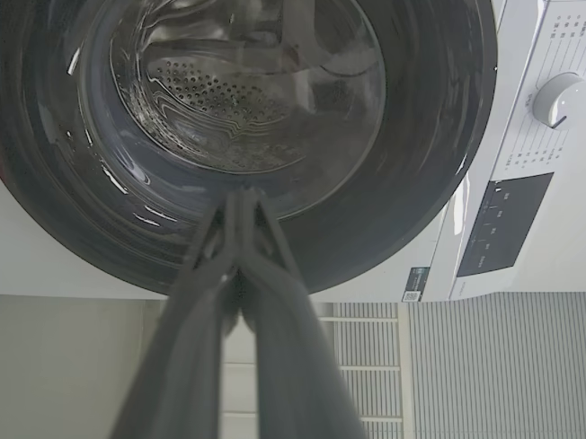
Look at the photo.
> Judge whether the point at <516, 151> lies more than 34 cm away from the camera. True or false?
True.
> What's the distance to the point at <90, 319> from the camera position?
125.6 cm.
> Which is closest to the camera between the point at <404, 228> and the point at <324, 25>?
The point at <324, 25>.
> What's the depth of the point at <279, 34> in this frame?
43.6 cm.
> Farther one, the point at <127, 153> or the point at <486, 48>?
The point at <127, 153>.
> Estimate how far the point at <404, 228> lies from the point at <127, 153> in the physical scene.
32.2 cm.
> Please give distance of the point at <90, 319> from the point at <279, 34>.
110.5 cm.
> Measure the straight-line distance from the point at <324, 25> to the point at <516, 151>.
25.8 cm.
